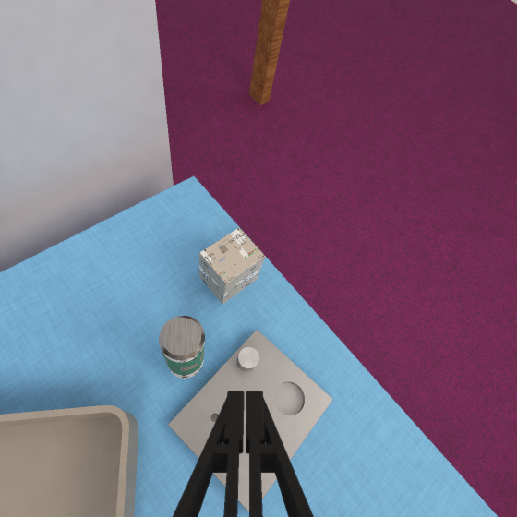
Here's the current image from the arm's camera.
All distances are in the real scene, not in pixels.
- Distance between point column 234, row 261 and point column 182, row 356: 169 millimetres
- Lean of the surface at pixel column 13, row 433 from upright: 90 deg
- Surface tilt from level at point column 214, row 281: 90 deg
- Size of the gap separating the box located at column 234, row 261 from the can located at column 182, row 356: 78 millimetres
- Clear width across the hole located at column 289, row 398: 46 millimetres
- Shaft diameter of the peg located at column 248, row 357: 30 millimetres
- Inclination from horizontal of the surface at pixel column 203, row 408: 0 deg
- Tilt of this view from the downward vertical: 29 deg
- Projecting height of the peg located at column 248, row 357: 26 millimetres
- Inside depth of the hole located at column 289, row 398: 11 millimetres
